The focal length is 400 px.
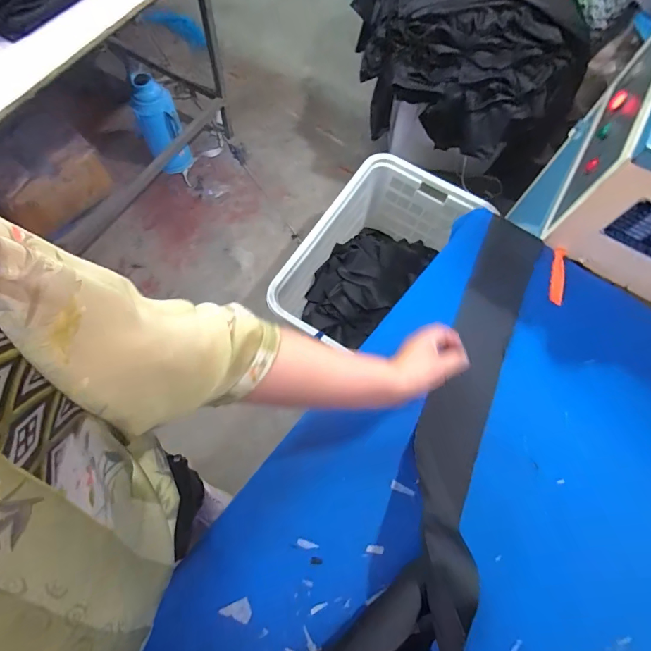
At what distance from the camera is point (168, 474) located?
1.352 feet

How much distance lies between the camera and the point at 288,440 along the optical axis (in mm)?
581

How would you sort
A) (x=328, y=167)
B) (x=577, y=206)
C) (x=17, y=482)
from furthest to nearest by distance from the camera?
(x=328, y=167) > (x=577, y=206) > (x=17, y=482)

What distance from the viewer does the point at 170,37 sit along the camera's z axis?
1899 millimetres

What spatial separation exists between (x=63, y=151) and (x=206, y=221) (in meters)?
0.562

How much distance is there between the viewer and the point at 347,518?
1.768 feet

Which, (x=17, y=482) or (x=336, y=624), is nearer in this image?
(x=17, y=482)

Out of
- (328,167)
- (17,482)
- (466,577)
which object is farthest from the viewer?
(328,167)

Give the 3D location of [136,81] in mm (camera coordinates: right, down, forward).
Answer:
(-667, -853, 1369)

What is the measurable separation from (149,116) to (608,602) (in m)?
1.749

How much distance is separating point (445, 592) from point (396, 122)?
1.518 metres

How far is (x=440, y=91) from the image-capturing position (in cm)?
127.9

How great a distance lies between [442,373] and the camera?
52.6cm

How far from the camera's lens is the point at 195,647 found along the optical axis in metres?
0.468

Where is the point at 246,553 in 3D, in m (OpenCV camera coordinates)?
(-0.105, 0.300, 0.514)

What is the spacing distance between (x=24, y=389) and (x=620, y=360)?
0.767 m

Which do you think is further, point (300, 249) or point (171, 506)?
point (300, 249)

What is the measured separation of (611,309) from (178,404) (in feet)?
2.317

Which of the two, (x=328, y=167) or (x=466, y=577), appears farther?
(x=328, y=167)

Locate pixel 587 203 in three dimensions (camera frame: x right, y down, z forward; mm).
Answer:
(392, -184, 632)

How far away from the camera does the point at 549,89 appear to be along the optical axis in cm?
126.4

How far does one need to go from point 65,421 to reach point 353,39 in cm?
230.4

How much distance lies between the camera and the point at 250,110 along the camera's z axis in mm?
1872
